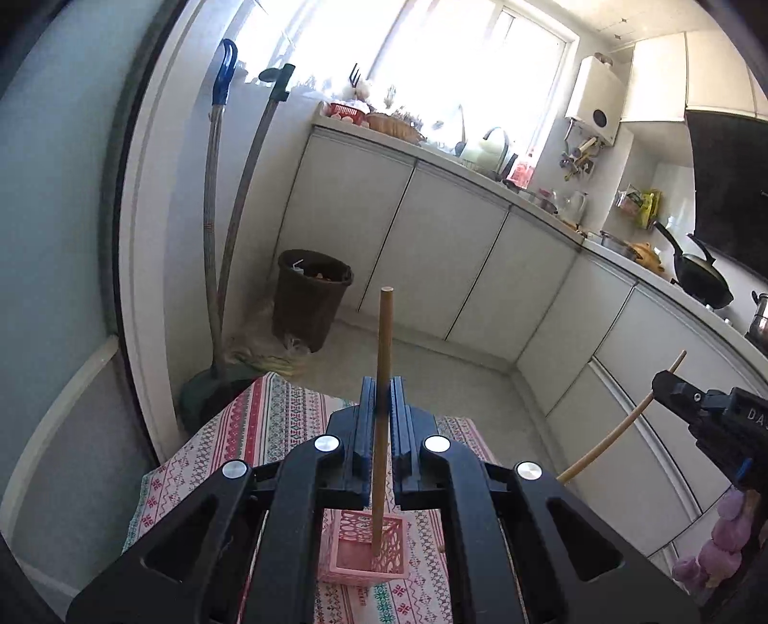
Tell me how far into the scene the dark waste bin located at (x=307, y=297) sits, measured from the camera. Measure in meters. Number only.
0.879
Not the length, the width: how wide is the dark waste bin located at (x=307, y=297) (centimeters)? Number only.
21.0
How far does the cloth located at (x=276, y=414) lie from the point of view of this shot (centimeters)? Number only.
43.5
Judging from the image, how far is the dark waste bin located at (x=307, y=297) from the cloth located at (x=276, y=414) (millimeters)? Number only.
495
